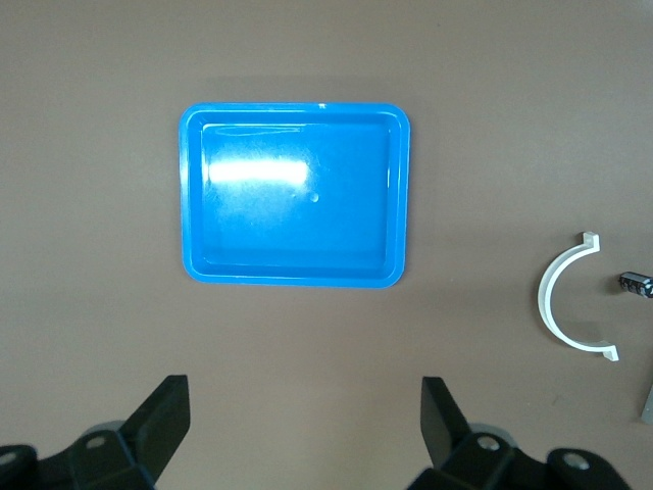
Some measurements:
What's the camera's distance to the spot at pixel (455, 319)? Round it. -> 24 inches
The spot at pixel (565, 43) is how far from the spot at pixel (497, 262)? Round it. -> 13 inches
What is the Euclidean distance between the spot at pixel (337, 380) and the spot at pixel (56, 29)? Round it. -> 27 inches
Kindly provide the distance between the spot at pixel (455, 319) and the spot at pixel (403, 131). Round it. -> 12 inches
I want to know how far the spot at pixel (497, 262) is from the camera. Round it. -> 24 inches
